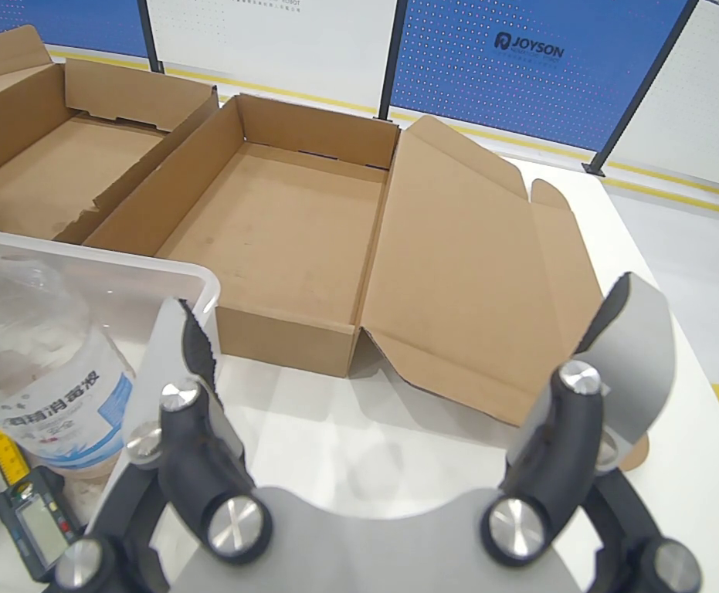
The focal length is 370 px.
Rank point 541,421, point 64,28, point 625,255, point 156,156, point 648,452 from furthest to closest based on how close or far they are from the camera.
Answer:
point 64,28 > point 625,255 > point 156,156 > point 648,452 > point 541,421

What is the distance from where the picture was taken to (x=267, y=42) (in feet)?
6.752

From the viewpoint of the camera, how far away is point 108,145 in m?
0.454

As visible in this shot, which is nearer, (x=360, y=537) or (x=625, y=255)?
(x=360, y=537)

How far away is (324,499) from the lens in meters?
0.247

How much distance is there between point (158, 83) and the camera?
1.478ft

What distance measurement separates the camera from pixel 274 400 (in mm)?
285

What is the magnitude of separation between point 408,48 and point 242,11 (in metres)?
0.942

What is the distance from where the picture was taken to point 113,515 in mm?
75

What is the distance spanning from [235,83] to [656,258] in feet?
8.587

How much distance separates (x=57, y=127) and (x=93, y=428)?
47.4 centimetres

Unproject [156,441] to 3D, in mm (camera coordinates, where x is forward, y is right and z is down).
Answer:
(80, -43, 31)

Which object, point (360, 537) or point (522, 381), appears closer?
point (360, 537)

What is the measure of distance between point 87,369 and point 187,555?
12.8 centimetres

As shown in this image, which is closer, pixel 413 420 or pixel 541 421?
pixel 541 421

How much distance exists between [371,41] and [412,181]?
79.94 inches

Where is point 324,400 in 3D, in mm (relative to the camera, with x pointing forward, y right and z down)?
(289, -26, 79)

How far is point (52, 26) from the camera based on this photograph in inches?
85.16

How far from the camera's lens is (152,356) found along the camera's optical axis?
9.4 centimetres

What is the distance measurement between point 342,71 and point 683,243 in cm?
216.8

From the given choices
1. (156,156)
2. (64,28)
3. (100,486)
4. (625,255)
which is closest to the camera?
(100,486)

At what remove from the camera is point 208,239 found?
0.378m

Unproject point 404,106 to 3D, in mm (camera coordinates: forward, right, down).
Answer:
(2199, 276, -1172)
